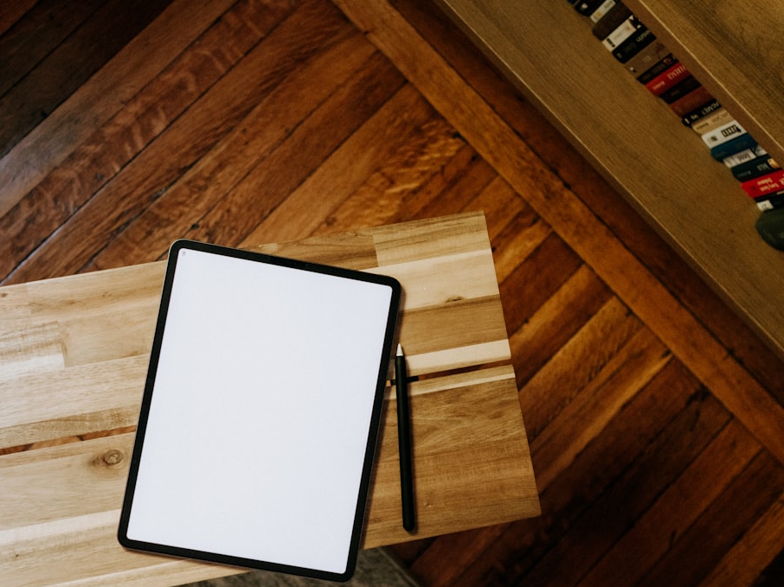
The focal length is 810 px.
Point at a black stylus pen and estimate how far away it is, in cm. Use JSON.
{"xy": [404, 441], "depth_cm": 71.9}
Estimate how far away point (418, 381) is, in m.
0.74
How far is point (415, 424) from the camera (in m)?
0.73
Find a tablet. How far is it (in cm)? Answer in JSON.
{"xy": [260, 411], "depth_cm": 70.3}
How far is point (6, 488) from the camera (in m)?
0.70
